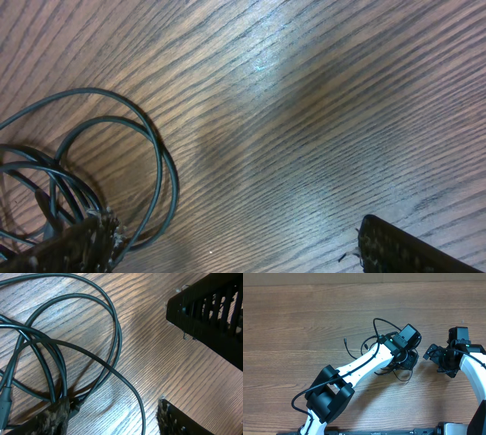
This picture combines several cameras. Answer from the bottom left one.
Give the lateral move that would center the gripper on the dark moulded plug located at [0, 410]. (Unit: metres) My estimate is 0.104 metres left.
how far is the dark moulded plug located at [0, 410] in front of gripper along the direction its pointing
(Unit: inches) Roughly 1.0 inches ahead of the tips.
